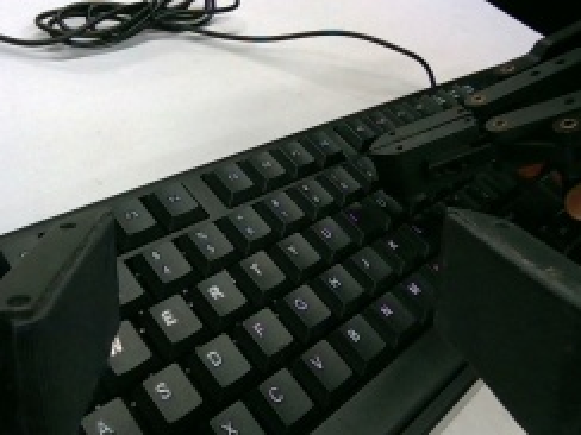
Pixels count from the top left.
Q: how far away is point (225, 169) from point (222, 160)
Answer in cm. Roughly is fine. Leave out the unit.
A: 1
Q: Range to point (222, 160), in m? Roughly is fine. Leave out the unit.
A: 0.22
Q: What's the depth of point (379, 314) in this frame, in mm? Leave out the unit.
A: 190
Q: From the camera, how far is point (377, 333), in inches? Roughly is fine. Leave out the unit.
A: 7
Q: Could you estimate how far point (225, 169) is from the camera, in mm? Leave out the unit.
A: 209
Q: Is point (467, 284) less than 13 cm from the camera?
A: yes
